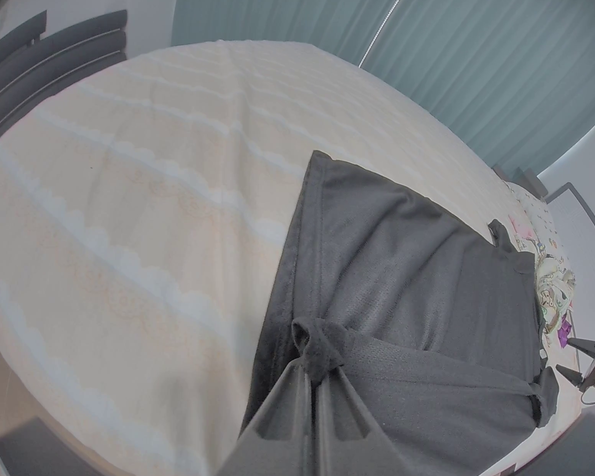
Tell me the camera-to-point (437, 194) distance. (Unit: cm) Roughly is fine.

29 cm.

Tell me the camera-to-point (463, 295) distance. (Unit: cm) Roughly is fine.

17 cm.

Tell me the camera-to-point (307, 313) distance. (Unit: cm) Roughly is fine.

11 cm.

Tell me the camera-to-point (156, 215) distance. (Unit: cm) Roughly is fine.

12 cm.

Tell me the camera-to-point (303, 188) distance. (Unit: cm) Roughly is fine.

18 cm.

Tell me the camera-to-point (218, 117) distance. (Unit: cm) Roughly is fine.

20 cm.

